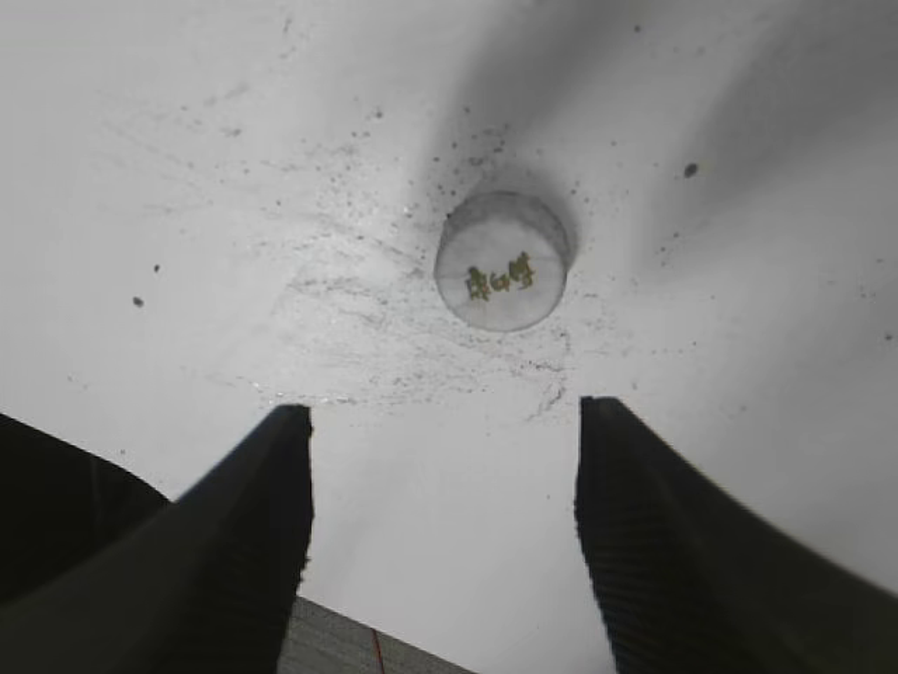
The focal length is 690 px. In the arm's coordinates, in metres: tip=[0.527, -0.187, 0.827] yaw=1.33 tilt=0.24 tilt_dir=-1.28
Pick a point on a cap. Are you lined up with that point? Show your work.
Cap: pixel (500, 261)
Spot straight below the gripper: (479, 331)
Error right in the picture ≈ 0.004 m
Error up in the picture ≈ 0.018 m
Picture right, in the arm's axes = (cos(yaw), sin(yaw)) = (cos(1.33), sin(1.33)) = (0.238, 0.971)
Picture up, in the arm's axes = (-sin(yaw), cos(yaw)) = (-0.971, 0.238)
Move = error right × picture right + error up × picture up = 0.004 × (0.238, 0.971) + 0.018 × (-0.971, 0.238) = (-0.017, 0.008) m
Goal = tip + move = (0.527, -0.187) + (-0.017, 0.008) = (0.510, -0.179) m
Length of the move = √((-0.017)² + 0.008²) = 0.019 m
Lined up (within 0.02 m)? 0.019 < 0.02, so yes
